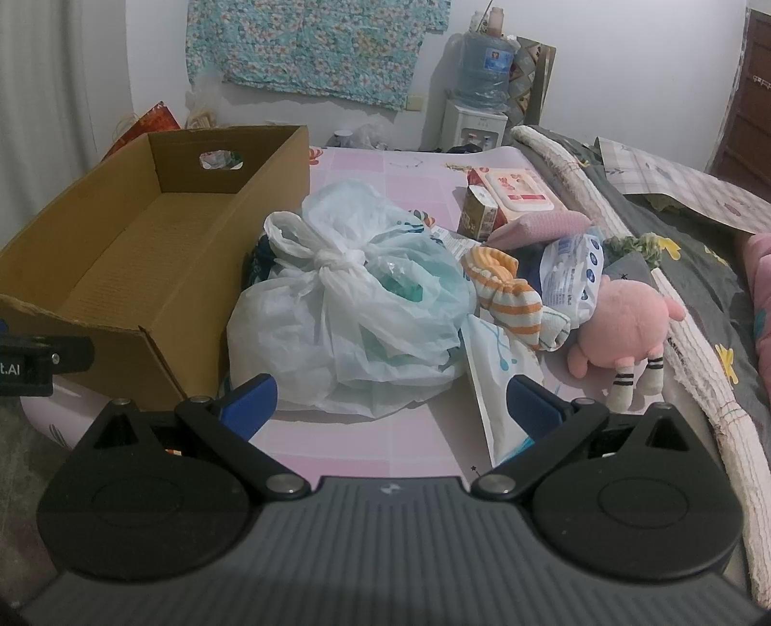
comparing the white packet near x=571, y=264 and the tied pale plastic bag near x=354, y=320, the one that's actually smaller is the white packet.
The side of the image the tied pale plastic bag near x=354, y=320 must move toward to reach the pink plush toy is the right.
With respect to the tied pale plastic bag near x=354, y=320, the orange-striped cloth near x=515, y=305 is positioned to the right in the frame.
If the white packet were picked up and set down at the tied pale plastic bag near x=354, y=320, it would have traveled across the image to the left.
